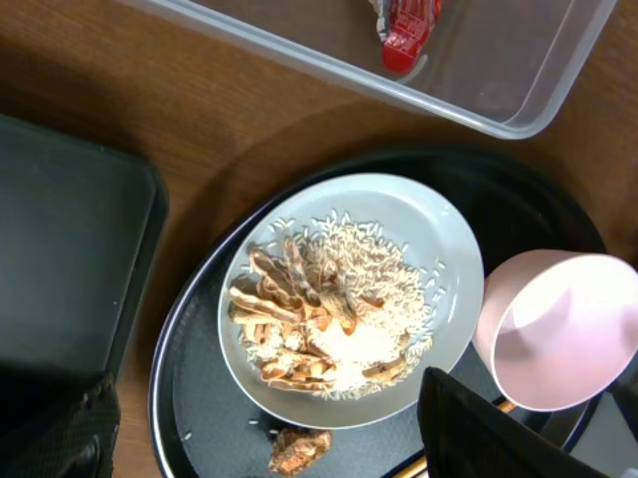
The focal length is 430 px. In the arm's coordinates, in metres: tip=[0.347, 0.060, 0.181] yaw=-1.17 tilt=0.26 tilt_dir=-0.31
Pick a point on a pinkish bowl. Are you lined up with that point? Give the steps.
Pinkish bowl: at (565, 311)
Where the gripper would land: (219, 217)
Gap right in the image ≈ 0.271 m
Gap up in the image ≈ -0.083 m
Image right, in the arm's axes = (cos(yaw), sin(yaw)) = (cos(-1.17), sin(-1.17)) = (0.390, -0.921)
Image up, in the arm's axes = (-sin(yaw), cos(yaw)) = (0.921, 0.390)
Move = gap right · image right + gap up · image up = 0.271 · (0.390, -0.921) + (-0.083) · (0.921, 0.390) = (0.029, -0.282) m
Target = tip + move = (0.347, 0.060) + (0.029, -0.282) = (0.376, -0.222) m
Distance to move = √(0.029² + (-0.282)²) = 0.283 m
Lined up (within 0.02 m)? 0.283 ≥ 0.02, so no
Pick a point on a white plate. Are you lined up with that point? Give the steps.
White plate: at (387, 199)
Where the gripper would land: (219, 217)
Gap right in the image ≈ 0.109 m
Gap up in the image ≈ 0.010 m
Image right, in the arm's axes = (cos(yaw), sin(yaw)) = (cos(-1.17), sin(-1.17)) = (0.390, -0.921)
Image up, in the arm's axes = (-sin(yaw), cos(yaw)) = (0.921, 0.390)
Move = gap right · image right + gap up · image up = 0.109 · (0.390, -0.921) + 0.010 · (0.921, 0.390) = (0.052, -0.096) m
Target = tip + move = (0.347, 0.060) + (0.052, -0.096) = (0.399, -0.036) m
Distance to move = √(0.052² + (-0.096)²) = 0.109 m
Lined up (within 0.02 m)? 0.109 ≥ 0.02, so no
